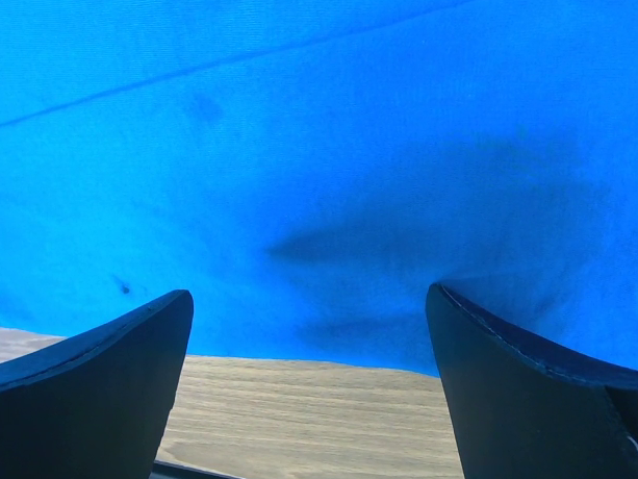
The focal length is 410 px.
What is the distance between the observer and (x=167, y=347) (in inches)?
4.89

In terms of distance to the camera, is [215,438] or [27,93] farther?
[215,438]

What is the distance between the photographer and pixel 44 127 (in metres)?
0.18

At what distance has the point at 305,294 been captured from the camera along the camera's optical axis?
0.17 meters

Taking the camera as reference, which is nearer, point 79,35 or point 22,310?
point 79,35

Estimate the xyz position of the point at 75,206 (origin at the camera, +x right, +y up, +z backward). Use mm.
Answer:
(-118, 16, -199)

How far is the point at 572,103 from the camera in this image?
0.10 meters

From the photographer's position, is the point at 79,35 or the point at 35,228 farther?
the point at 35,228

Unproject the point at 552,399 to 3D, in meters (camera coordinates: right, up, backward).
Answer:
(0.039, -0.027, -0.068)

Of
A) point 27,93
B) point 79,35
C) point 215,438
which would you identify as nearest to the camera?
point 79,35

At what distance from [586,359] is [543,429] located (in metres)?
0.02

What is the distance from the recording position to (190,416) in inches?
10.08

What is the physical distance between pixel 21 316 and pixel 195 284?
15.0cm

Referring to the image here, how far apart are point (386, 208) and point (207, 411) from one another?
0.592 ft

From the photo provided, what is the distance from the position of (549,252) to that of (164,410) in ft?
0.41

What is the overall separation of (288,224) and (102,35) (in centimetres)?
9.6

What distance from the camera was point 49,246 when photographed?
0.22 meters

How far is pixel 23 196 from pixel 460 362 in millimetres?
221

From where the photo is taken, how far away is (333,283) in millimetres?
163

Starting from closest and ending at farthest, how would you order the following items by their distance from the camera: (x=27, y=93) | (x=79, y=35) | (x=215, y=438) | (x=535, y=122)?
(x=535, y=122) → (x=79, y=35) → (x=27, y=93) → (x=215, y=438)

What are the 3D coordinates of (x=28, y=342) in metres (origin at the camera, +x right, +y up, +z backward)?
(-0.204, -0.072, -0.287)

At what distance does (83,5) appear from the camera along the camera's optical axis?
0.14 metres

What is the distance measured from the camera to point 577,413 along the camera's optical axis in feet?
0.20
